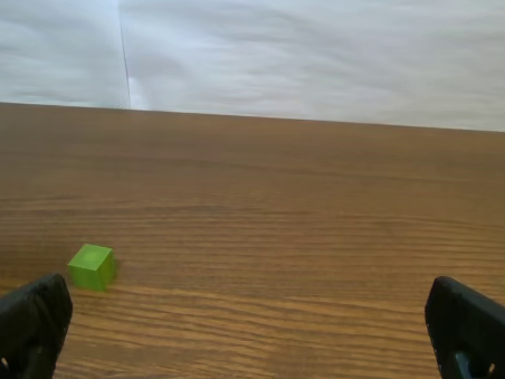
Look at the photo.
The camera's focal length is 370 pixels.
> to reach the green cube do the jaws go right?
no
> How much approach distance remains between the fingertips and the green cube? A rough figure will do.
Roughly 13 centimeters ahead of the tips.
